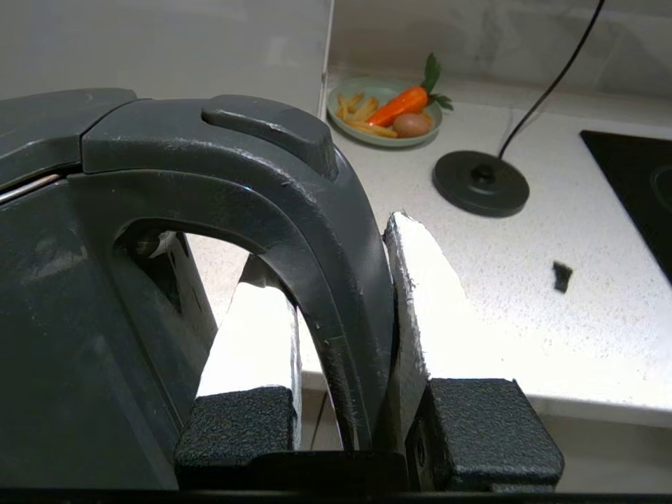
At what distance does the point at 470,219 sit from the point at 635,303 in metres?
0.222

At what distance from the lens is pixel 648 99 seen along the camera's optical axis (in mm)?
892

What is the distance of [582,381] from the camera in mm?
502

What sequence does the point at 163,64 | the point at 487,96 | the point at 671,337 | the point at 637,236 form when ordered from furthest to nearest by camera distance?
1. the point at 487,96
2. the point at 637,236
3. the point at 671,337
4. the point at 163,64

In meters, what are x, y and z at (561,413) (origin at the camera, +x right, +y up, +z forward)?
(0.238, -0.173, 0.504)

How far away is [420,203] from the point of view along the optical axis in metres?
0.664

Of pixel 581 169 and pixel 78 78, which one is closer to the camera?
pixel 78 78

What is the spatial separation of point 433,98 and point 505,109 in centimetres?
15.7

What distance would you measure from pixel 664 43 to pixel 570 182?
0.313 meters

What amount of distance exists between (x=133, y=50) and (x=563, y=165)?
2.204 ft

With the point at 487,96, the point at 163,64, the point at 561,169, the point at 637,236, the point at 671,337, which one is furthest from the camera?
the point at 487,96

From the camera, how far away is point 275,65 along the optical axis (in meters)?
0.419

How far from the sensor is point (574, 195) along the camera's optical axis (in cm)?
72.6

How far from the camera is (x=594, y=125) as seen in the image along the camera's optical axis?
2.883 ft

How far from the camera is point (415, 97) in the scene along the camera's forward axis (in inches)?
30.51

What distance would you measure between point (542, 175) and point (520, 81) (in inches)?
8.91

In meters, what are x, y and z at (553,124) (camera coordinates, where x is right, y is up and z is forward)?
(0.391, 0.232, 0.865)

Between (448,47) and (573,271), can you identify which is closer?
(573,271)

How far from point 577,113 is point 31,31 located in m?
0.880

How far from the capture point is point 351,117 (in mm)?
767

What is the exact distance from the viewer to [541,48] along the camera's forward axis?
0.826 meters

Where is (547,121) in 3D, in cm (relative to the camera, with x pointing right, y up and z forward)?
(38.2, 23.9, 87.0)

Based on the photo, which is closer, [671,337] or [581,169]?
[671,337]
